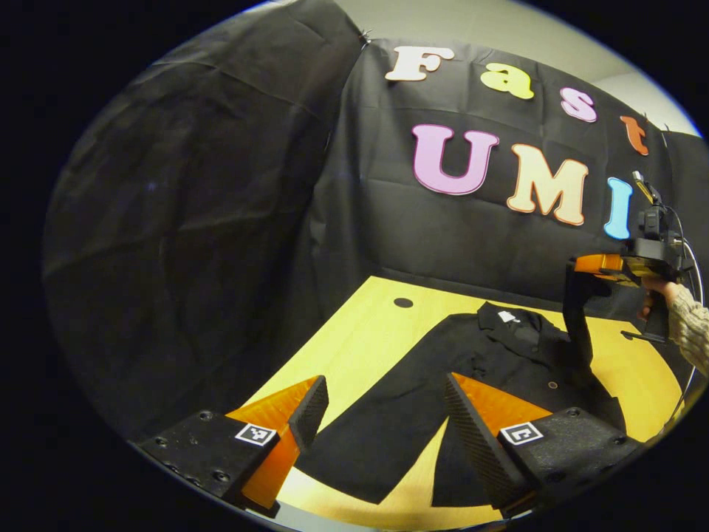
1. I wonder if the surface at (380, 331) is further away from the camera than the surface at (472, 172). Yes or no?
no
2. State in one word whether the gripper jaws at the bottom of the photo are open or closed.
Open
3. How far from the camera would you say the yellow wooden table at (359, 347) is, in millimeters?
approximately 387 mm
4. How long would a straight line from the black button-front garment at (507, 355) to the yellow wooden table at (359, 347) be, in millimeters?
approximately 285 mm
5. Distance, the surface at (472, 172) to the surface at (494, 219), in millimeters?
approximately 200 mm
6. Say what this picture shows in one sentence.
A fisheye view shows a gripper with orange and black jaws in front of a black garment on a table, with a person's hand holding another device on the right and colourful letters on a black backdrop.
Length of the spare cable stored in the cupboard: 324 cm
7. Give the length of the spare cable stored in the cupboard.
324 cm
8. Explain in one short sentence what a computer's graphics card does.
A graphics card processes and produces the images shown on a computer's display.
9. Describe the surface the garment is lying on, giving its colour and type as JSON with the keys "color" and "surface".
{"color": "yellow", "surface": "table"}
